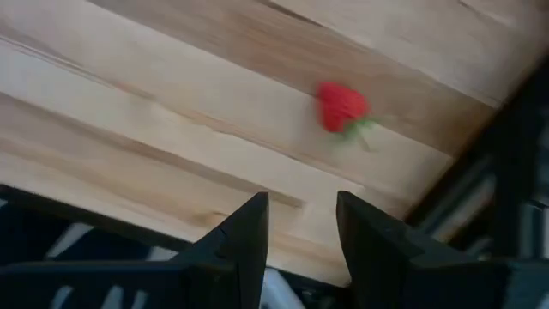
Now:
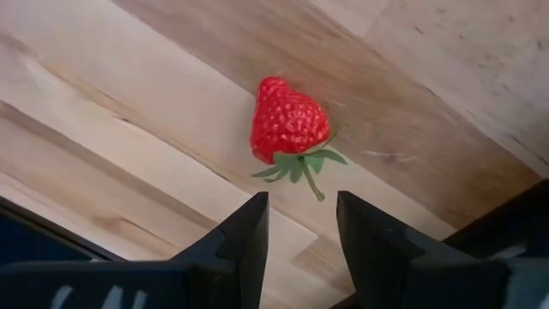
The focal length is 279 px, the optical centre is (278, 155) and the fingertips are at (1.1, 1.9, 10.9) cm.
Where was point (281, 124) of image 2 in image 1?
[341, 111]
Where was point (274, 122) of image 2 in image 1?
[337, 110]
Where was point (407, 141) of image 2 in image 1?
[410, 104]
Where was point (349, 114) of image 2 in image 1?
[373, 94]
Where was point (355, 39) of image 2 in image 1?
[370, 50]
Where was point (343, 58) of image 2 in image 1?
[365, 62]
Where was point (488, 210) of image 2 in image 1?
[469, 138]
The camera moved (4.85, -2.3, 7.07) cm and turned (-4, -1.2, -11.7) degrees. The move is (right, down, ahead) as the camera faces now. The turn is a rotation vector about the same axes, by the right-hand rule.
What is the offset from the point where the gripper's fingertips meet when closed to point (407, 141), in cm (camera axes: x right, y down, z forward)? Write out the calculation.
Same point in image 1: (410, 104)
Lens distortion: small
Without the rotation = (410, 104) rotated by (4, 1.2, 11.7) degrees = (429, 112)
Disparity in y = 112 − 141 = -29 px
Pixels from centre = 112 − 155 = -43 px
Depth = (focal length × move down − pixels from centre × move ahead) / disparity = (279 × (-2.3) − (-43) × 7.07) / (-29) = (-641.7 − (-304.01)) / (-29) = -337.69 / (-29) = 11.6 cm
Right of the camera = (x − centre x) × depth / focal length = (407 − 278) × 11.6 / 279 = 5.4 cm
Down from the camera = (y − centre y) × depth / focal length = (141 − 155) × 11.6 / 279 = -0.6 cm
From the fingertips = (right, down, depth) − fingertips = (5.4, -0.6, 11.6) − (1.1, 1.9, 10.9) = (4.3, -2.5, 0.7) cm
Would the fingertips close on that exact spot? no
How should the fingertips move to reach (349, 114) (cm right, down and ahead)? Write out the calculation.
Same point in image 1: (373, 94)
Lens distortion: small
Without the rotation = (373, 94) rotated by (4, 1.2, 11.7) degrees = (394, 95)
Disparity in x = 394 − 349 = 45 px
Pixels from centre = 394 − 278 = 116 px
Depth = (focal length × move right − pixels from centre × move ahead) / disparity = (279 × 4.85 − 116 × 7.07) / 45 = (1353.15 − 820.12) / 45 = 533.03 / 45 = 11.8 cm
Right of the camera = (x − centre x) × depth / focal length = (349 − 278) × 11.8 / 279 = 3.0 cm
Down from the camera = (y − centre y) × depth / focal length = (114 − 155) × 11.8 / 279 = -1.7 cm
From the fingertips = (right, down, depth) − fingertips = (3.0, -1.7, 11.8) − (1.1, 1.9, 10.9) = (1.9, -3.6, 0.9) cm
Would the fingertips close on that exact spot? no
